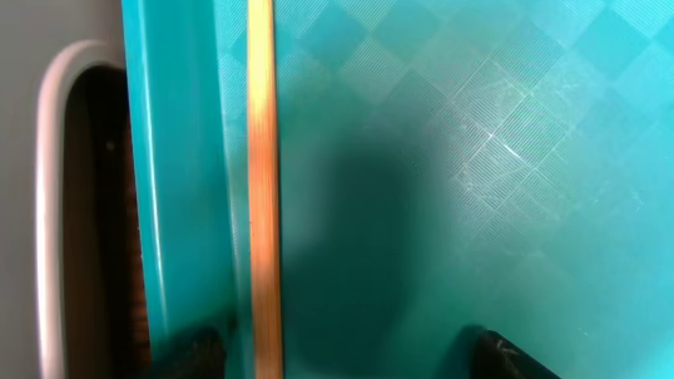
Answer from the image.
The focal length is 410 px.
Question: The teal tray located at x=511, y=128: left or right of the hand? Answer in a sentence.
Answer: Aligning the TCP with the teal tray located at x=511, y=128 requires a shift to the right.

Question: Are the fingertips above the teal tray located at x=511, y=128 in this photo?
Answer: No.

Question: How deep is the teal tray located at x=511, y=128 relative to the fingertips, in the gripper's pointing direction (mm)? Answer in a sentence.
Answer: Only counting the approach direction, the teal tray located at x=511, y=128 is forward of the fingertip plane by 23 mm.

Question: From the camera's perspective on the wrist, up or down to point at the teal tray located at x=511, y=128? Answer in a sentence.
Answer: Judging by the wrist camera, the tool tip reaches alignment with the teal tray located at x=511, y=128 by moving up.

